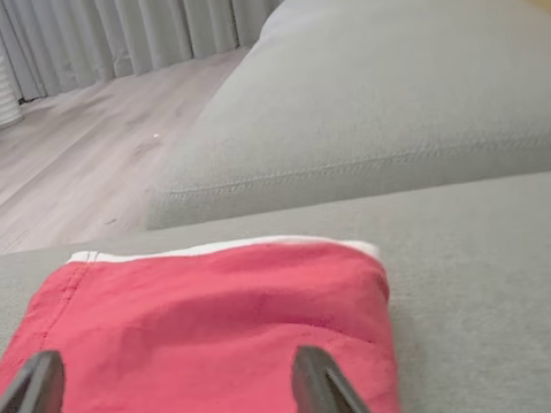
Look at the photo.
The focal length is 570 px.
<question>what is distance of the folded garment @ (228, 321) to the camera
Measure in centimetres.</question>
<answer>It's about 22.5 centimetres away.</answer>
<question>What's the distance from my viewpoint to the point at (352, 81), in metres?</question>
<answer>Close to 0.781 metres.</answer>
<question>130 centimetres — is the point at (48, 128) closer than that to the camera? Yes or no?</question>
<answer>no</answer>
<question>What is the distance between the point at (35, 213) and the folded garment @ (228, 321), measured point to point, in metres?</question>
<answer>Roughly 1.766 metres.</answer>
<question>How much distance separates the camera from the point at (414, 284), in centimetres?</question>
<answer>Close to 30.2 centimetres.</answer>
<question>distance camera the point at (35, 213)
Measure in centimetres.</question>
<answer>Roughly 181.2 centimetres.</answer>
